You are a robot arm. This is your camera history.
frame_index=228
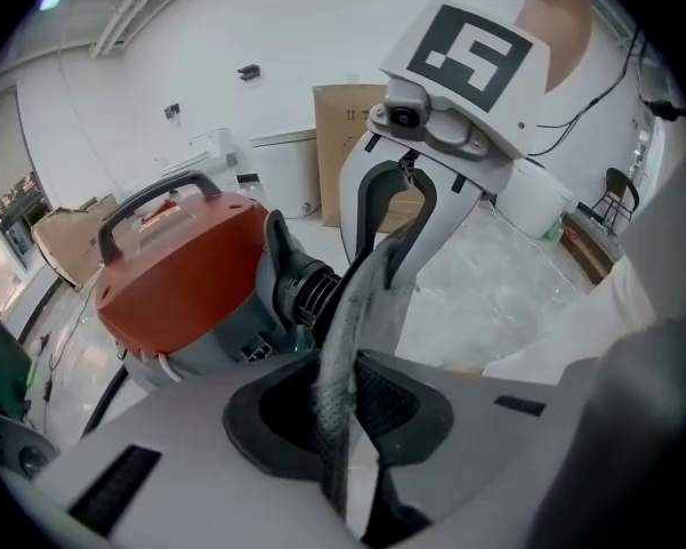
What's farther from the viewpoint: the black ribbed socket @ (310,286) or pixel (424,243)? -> The black ribbed socket @ (310,286)
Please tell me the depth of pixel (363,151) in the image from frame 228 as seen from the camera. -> About 4.2 inches
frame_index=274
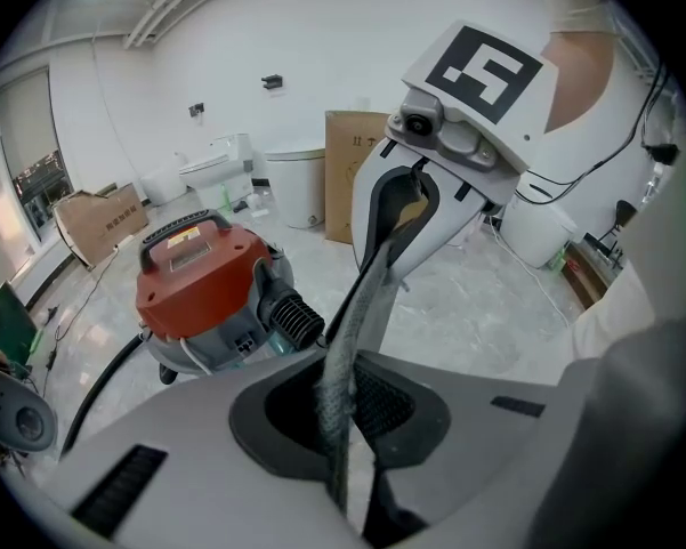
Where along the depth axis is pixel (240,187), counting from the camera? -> About 56.7 inches
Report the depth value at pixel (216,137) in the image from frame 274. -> About 54.6 inches
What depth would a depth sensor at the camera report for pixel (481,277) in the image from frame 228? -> About 26.3 inches
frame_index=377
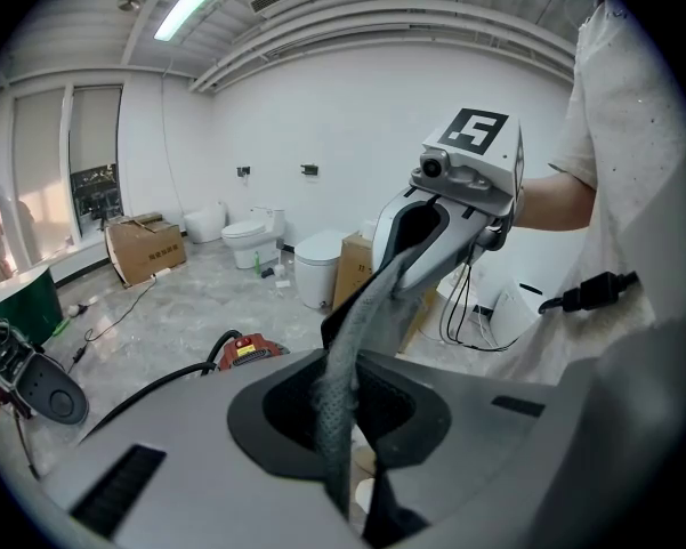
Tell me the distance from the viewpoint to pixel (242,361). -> About 17.3 inches
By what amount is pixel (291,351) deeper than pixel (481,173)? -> About 35.5 inches
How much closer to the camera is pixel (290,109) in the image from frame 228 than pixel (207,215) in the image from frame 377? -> 40.5 inches
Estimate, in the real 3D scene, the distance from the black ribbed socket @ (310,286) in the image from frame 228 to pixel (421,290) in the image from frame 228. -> About 23.5 inches
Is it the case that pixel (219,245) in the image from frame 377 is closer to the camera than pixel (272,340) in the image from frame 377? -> No
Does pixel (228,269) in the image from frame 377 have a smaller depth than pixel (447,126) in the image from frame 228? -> No
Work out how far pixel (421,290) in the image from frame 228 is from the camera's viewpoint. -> About 24.8 inches
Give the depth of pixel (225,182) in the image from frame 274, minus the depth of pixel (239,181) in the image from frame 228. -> -15.0 inches
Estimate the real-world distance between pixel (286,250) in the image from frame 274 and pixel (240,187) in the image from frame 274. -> About 44.9 inches
